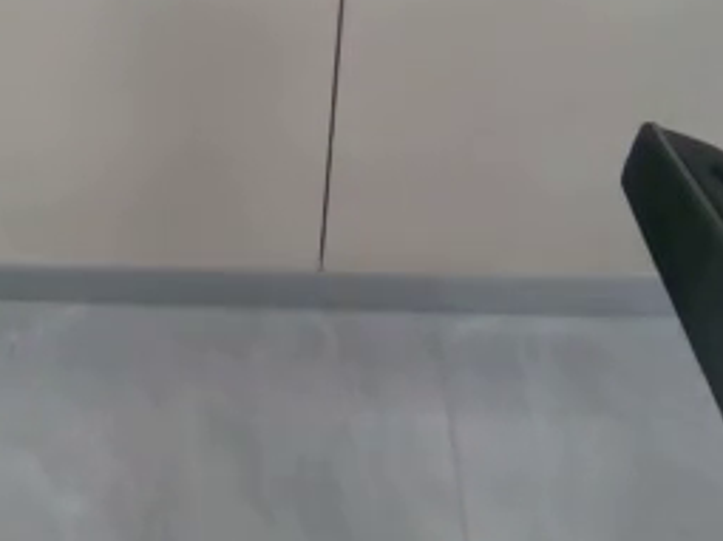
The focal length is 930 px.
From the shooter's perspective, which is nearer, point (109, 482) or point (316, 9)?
point (316, 9)

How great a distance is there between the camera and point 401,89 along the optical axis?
0.728 metres

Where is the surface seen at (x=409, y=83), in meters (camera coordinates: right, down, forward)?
(0.036, -0.146, 0.724)

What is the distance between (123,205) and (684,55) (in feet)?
1.543

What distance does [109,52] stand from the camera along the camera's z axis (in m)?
0.671

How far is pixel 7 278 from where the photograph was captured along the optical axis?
3.067 feet

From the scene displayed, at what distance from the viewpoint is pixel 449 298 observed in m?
1.010

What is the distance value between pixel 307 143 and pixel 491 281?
0.311 m

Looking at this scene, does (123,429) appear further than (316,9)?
Yes

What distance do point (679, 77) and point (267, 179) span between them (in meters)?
0.335

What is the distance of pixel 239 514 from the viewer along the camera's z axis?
84.1 cm

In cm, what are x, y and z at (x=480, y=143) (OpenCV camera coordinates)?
(9.6, -10.6, 78.1)

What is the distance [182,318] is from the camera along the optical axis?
3.193ft

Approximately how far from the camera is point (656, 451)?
0.935 metres

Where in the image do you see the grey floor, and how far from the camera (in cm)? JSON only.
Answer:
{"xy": [253, 477], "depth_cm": 86.8}

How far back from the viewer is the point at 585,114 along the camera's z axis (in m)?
0.765

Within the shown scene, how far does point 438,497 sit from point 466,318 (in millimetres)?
215
